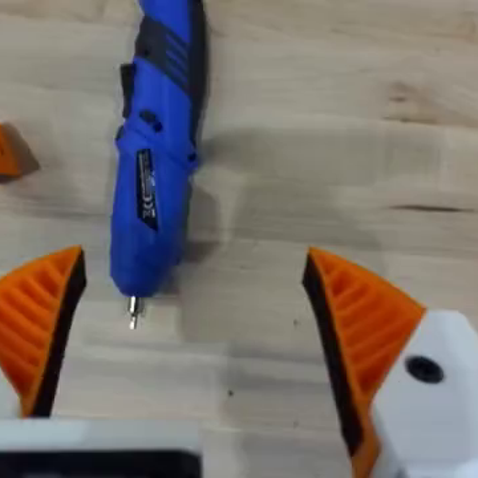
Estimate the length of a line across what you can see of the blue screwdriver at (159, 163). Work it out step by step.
Real span: about 5.2 cm
Edges: (117, 160), (196, 166)
Span in the image = sqrt((196 - 117)^2 + (166 - 160)^2) = 79 px
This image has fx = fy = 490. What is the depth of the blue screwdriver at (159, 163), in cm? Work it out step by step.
Depth = focal length * real span / span in the image = 490 * 5.2 / 79 = 32.3 cm
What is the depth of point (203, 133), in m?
0.348
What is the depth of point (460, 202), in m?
0.353
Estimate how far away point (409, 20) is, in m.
0.339
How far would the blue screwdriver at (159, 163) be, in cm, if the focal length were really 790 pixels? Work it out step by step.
Depth = focal length * real span / span in the image = 790 * 5.2 / 79 = 52.0 cm
